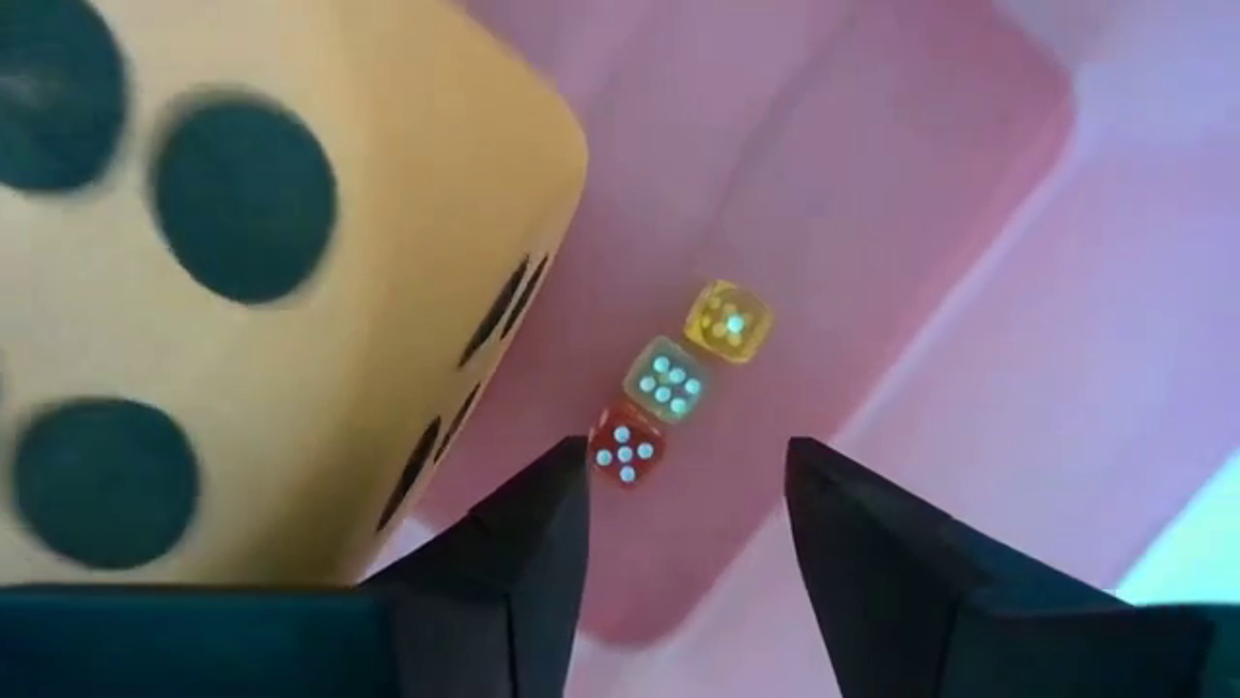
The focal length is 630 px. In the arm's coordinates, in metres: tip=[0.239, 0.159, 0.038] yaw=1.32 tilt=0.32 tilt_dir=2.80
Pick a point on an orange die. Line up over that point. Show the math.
Orange die: at (233, 291)
Spot straight below the gripper: (666, 435)
Error right in the image ~ -0.047 m
Error up in the image ~ 0.027 m
Image right, in the arm's axes = (cos(yaw), sin(yaw)) = (cos(1.32), sin(1.32)) = (0.248, 0.969)
Image up, in the arm's axes = (-sin(yaw), cos(yaw)) = (-0.969, 0.248)
Move = error right * image right + error up * image up = -0.047 * (0.248, 0.969) + 0.027 * (-0.969, 0.248) = (-0.038, -0.039) m
Goal = tip + move = (0.239, 0.159) + (-0.038, -0.039) = (0.201, 0.120) m
Distance to move = sqrt((-0.038)**2 + (-0.039)**2) = 0.054 m
Lined up before the move (within 0.02 m)? 0.054 >= 0.02, so no
